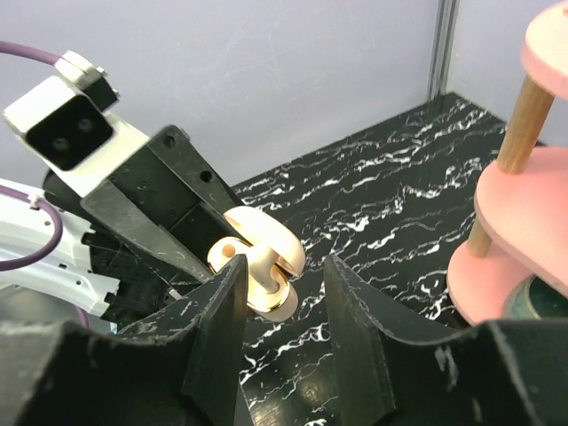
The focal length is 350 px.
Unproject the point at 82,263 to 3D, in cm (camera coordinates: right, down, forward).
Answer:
(-20.7, 4.7, 34.8)

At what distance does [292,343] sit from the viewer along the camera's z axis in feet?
1.67

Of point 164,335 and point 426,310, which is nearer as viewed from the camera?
point 164,335

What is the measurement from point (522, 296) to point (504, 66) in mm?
524

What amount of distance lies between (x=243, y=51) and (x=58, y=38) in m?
0.29

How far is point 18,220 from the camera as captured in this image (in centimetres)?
31.7

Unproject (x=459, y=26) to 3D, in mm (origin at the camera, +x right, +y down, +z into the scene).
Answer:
(369, -410, 739)

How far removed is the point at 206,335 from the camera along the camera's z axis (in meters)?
0.07

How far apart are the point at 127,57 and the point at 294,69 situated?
305mm

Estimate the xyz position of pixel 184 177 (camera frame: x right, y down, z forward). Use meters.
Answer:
(-0.064, -0.025, 0.215)

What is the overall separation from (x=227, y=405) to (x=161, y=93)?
2.051 ft

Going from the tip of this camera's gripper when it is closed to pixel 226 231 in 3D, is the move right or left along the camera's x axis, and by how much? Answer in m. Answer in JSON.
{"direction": "left", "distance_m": 0.037}

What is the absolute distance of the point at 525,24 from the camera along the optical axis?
613 mm

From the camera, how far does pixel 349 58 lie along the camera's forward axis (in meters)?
0.72

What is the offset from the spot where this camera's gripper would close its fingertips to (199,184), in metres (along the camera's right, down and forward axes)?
(-0.053, -0.039, 0.065)

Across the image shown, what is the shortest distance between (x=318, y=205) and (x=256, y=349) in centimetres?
29.3

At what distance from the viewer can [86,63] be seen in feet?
0.70

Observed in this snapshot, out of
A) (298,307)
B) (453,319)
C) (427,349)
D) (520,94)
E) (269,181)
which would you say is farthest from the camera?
(269,181)

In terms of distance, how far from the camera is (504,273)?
0.49 metres

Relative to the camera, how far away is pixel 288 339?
513mm

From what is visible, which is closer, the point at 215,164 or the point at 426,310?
the point at 426,310

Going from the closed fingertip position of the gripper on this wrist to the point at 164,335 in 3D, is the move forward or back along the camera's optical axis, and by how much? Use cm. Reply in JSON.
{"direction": "back", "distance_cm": 8.1}

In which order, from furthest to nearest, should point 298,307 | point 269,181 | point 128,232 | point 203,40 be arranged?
point 269,181 > point 203,40 > point 298,307 > point 128,232

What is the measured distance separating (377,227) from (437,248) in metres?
0.11

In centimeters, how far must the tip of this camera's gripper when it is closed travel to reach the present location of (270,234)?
1.8

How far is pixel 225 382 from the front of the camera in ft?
0.31

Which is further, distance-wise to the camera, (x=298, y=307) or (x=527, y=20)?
(x=527, y=20)
